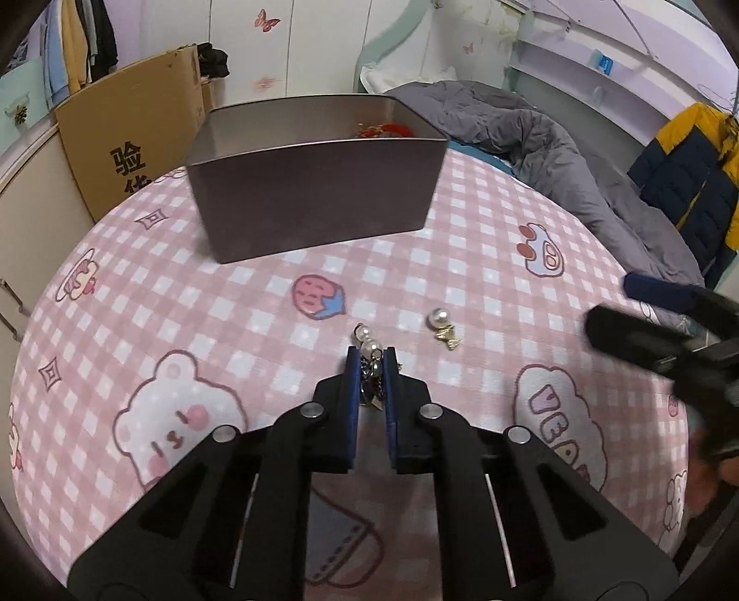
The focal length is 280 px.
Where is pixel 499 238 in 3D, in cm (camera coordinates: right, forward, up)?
(9.8, 20.2, 3.6)

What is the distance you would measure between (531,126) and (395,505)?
3.744 ft

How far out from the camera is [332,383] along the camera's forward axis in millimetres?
96

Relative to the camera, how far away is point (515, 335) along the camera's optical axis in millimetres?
149

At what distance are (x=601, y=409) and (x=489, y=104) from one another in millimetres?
1495

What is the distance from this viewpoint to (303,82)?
118.7 centimetres

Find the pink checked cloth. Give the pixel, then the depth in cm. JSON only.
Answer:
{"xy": [231, 324], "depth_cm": 13.3}

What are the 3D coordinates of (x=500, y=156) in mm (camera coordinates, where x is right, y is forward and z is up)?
(536, 1020, 537)

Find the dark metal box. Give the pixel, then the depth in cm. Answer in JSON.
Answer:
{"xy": [314, 185], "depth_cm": 13.8}

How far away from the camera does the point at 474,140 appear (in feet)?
3.231

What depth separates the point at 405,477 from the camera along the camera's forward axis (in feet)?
0.323

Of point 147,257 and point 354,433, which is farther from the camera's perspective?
point 147,257

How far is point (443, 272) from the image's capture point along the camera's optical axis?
172 mm

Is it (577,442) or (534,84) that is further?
(534,84)

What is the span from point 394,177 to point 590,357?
0.169 metres

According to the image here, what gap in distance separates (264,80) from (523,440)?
159.1 centimetres

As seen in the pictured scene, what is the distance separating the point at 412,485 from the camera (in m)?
0.096

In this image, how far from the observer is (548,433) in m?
0.112

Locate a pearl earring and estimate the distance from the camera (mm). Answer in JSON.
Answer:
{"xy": [370, 347], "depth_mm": 130}

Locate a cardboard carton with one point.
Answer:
[134, 153]

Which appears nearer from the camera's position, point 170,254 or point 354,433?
point 354,433
